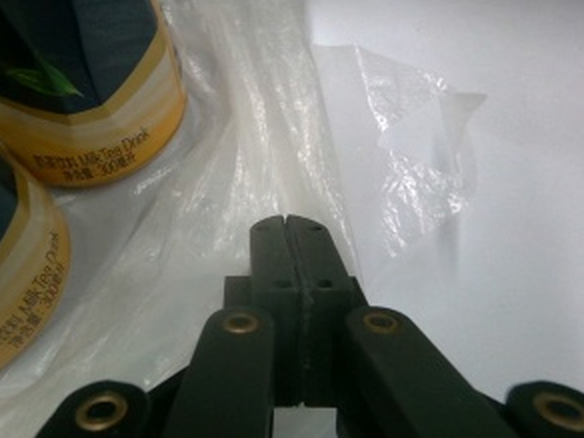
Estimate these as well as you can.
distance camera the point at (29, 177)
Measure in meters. roughly 0.096 meters
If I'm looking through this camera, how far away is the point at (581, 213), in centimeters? roughly 13.5 centimeters
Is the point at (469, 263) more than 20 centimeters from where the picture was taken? no
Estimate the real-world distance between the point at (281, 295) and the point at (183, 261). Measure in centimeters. roughly 2.9 centimeters
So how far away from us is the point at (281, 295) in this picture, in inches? roughly 3.1 inches
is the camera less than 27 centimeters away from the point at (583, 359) yes
